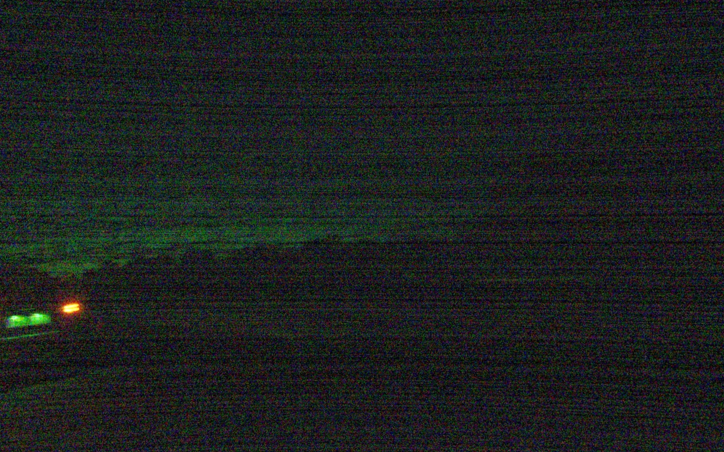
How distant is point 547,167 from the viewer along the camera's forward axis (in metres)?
40.8

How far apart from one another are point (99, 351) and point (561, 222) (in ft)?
127

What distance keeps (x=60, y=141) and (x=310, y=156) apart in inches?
856

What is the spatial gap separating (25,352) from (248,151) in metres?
13.3

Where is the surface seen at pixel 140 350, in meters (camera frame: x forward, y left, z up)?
(7.47, 3.67, -1.98)

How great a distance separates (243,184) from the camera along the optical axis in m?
26.4

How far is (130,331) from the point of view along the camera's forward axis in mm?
9661

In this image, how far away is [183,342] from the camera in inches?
342

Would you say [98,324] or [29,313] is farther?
[98,324]

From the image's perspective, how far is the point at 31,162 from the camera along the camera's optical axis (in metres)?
33.4

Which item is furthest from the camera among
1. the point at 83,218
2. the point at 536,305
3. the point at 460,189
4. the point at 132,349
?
the point at 83,218

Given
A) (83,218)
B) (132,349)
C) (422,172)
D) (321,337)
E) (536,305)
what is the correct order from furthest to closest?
1. (83,218)
2. (422,172)
3. (536,305)
4. (132,349)
5. (321,337)

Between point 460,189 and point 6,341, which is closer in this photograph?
point 6,341

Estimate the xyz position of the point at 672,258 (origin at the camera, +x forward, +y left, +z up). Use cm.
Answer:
(3336, -2103, -216)

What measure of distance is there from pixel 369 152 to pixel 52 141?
81.2 ft

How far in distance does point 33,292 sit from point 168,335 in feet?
14.9

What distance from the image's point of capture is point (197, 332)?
26.0ft

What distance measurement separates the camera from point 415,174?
44.8 ft

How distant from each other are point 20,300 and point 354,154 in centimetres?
1452

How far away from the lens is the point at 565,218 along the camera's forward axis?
4000 cm

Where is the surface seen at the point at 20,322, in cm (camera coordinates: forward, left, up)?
(479, 367, -99)

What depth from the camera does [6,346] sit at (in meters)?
4.62
